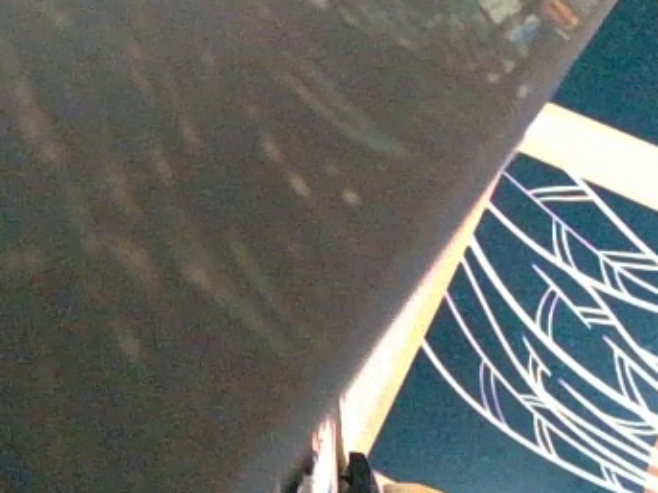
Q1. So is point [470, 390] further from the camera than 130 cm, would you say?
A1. No

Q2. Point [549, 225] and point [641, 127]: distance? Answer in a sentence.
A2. That's roughly 9.6 cm.

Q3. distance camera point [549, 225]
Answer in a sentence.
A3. That's 59.1 cm.

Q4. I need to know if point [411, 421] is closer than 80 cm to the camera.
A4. Yes

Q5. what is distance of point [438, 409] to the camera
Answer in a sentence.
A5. Its depth is about 64.8 cm.

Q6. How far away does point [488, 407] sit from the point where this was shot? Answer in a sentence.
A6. Point [488, 407] sits about 63.4 cm away.

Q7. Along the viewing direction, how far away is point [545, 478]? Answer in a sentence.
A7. It's 63.0 cm away.

